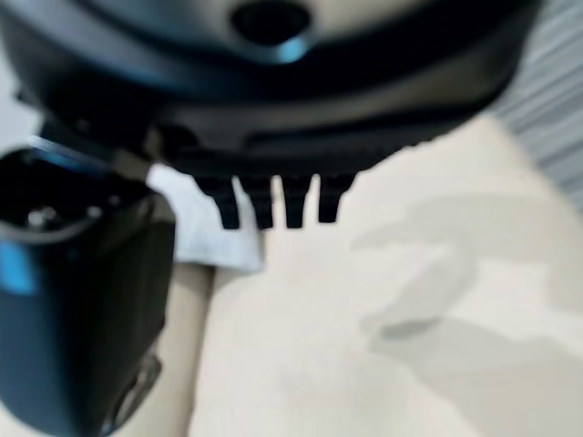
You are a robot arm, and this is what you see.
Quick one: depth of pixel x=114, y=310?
That's 6.4 centimetres.
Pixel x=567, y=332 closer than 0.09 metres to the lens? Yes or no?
No.
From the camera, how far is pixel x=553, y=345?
About 18.3 centimetres from the camera.
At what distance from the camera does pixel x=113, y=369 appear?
It's 7.0 centimetres away.
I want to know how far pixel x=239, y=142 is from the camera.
It's 6.2 centimetres away.
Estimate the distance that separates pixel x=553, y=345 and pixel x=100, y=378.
25.6 centimetres
